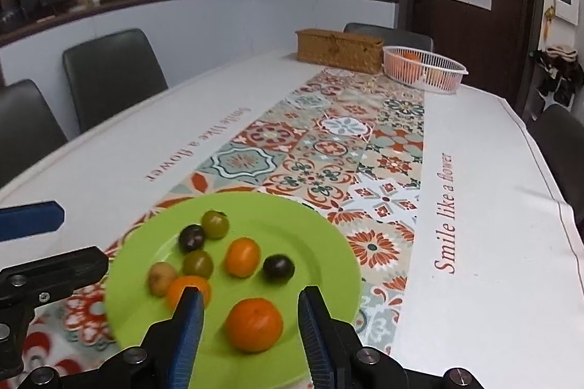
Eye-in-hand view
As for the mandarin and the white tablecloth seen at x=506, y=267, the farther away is the white tablecloth.
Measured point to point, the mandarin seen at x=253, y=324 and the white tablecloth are 29.1 cm apart.
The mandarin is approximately 4.0 cm in width.
